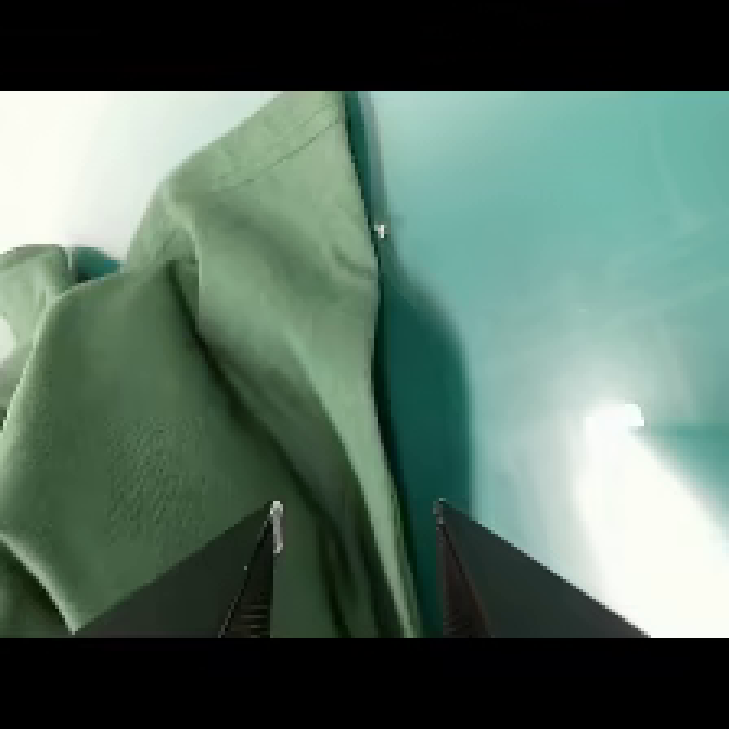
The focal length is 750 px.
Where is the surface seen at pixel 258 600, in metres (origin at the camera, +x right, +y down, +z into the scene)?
(-0.011, 0.038, 0.146)

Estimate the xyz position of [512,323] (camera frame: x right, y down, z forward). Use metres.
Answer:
(0.054, -0.022, 0.205)

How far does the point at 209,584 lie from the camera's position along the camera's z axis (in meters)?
0.123

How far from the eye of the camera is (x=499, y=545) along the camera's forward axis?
5.49 inches

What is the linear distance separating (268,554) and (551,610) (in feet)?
0.200

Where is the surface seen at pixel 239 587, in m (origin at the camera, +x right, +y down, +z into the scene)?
(-0.014, 0.032, 0.130)

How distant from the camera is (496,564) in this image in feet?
0.425

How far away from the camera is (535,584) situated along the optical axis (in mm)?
121

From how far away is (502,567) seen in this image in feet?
0.420

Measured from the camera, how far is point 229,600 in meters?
0.125

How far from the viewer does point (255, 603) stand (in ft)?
0.473

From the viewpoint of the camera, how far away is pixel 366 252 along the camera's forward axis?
0.235 m

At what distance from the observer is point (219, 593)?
0.121 metres
